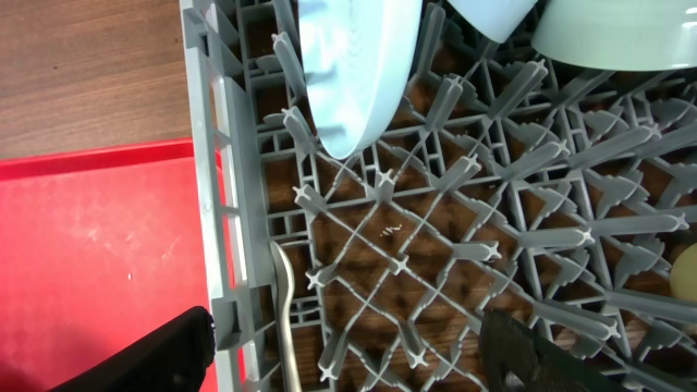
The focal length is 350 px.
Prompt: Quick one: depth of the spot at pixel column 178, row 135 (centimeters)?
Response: 33.2 cm

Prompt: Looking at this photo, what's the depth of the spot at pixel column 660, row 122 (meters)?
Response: 0.276 m

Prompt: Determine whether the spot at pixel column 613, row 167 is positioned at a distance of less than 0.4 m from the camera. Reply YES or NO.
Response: YES

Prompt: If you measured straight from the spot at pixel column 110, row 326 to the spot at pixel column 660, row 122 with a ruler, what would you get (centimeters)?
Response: 48.7 cm

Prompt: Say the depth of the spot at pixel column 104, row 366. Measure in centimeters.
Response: 6.1 cm

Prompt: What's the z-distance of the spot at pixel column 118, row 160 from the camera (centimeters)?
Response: 32.3 cm

